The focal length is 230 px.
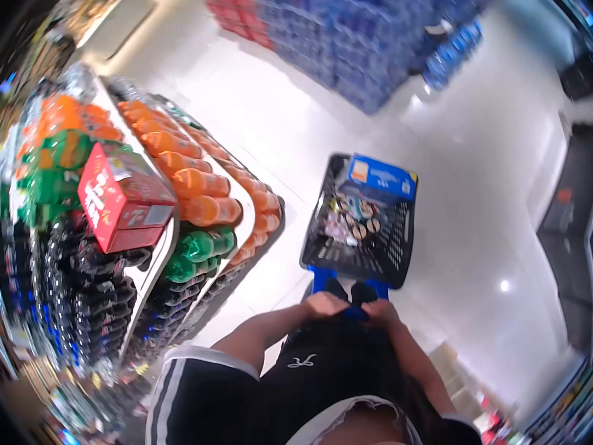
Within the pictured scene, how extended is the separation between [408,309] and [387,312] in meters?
0.899

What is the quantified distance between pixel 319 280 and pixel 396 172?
0.481m

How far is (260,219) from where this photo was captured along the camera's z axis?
3.553ft

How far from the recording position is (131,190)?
0.395 metres

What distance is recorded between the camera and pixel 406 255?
0.754 m

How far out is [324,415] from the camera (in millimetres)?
157

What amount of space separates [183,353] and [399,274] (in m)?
0.753

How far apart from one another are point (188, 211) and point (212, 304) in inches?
38.91

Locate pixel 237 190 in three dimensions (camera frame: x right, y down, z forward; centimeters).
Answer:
(-24.6, -13.1, 92.1)

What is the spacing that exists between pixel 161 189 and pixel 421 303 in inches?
58.62

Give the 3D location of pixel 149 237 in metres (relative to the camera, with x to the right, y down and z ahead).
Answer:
(-0.387, 0.041, 0.511)

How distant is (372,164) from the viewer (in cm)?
78.1

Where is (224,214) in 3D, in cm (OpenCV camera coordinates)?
(-25.1, -2.9, 76.8)

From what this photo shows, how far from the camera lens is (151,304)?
76.9 cm

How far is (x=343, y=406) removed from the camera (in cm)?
16.3

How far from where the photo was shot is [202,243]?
693 millimetres

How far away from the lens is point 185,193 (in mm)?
631

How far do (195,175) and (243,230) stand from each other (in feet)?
1.071
